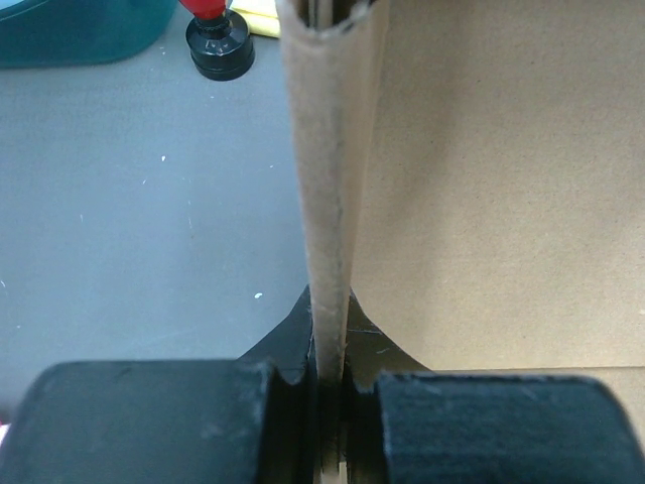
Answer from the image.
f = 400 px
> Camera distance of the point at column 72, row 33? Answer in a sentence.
Along the camera's viewing axis, the point at column 72, row 33 is 0.238 meters out.
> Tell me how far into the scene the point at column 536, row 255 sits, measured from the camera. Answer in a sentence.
The range from the camera to the point at column 536, row 255 is 0.170 meters.
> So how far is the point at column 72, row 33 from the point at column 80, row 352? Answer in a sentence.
The 3D distance between the point at column 72, row 33 and the point at column 80, row 352 comes to 0.190 meters.
